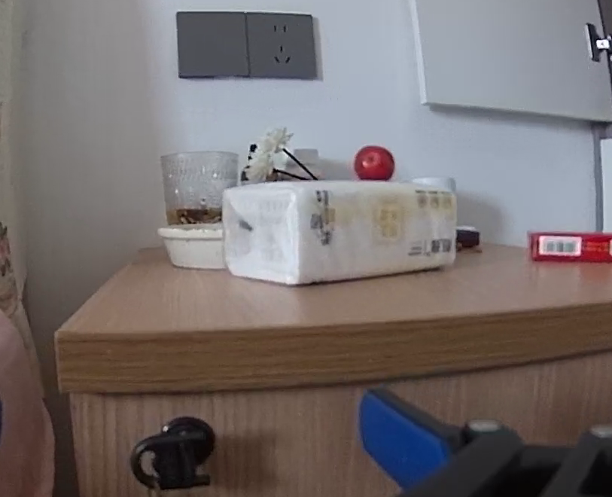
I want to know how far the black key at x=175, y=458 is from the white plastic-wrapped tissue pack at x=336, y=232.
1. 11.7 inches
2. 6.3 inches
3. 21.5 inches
2
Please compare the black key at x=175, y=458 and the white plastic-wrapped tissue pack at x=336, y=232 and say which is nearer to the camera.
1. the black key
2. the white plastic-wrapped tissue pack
1
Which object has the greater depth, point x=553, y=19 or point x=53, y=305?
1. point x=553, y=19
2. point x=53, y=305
1
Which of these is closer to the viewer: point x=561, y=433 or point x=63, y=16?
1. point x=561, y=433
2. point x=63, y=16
1
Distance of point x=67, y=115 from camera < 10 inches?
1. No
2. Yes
1
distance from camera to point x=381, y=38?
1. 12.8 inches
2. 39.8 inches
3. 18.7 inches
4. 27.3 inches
4
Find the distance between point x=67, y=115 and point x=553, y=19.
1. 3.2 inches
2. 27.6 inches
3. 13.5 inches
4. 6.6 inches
2
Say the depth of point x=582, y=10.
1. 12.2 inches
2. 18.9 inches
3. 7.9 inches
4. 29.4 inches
4
